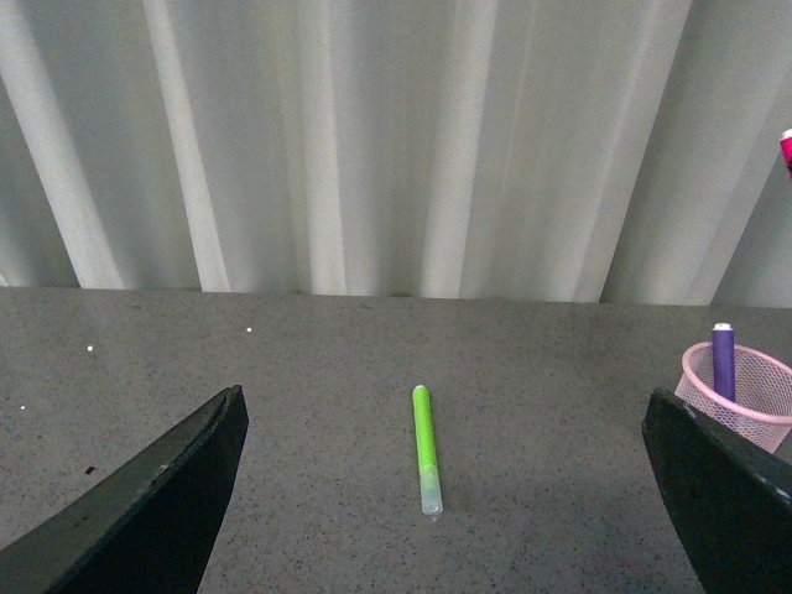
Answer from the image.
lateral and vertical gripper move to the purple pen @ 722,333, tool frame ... right 264 mm, down 156 mm
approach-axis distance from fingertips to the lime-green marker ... 243 mm
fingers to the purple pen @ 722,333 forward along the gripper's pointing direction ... 264 mm
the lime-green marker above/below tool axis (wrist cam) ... down 248 mm
